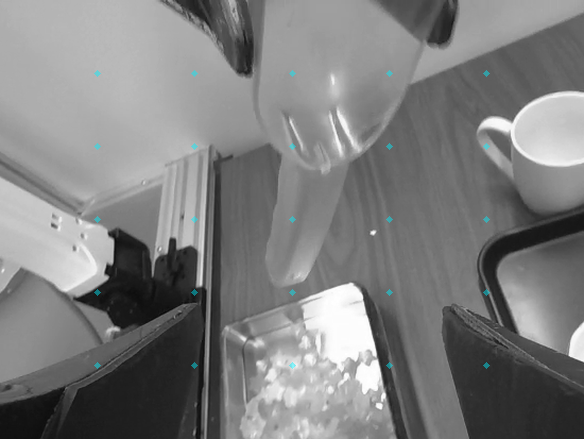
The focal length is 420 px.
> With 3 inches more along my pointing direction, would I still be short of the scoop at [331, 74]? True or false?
false
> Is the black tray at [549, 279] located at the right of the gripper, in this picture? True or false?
true
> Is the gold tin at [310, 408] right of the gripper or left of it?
left
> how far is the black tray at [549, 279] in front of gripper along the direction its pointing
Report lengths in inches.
around 6.4 inches
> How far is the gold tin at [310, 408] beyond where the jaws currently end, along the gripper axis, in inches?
around 2.9 inches
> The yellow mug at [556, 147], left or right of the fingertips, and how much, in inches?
right: 8.8 inches
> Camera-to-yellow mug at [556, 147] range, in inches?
around 15.6 inches
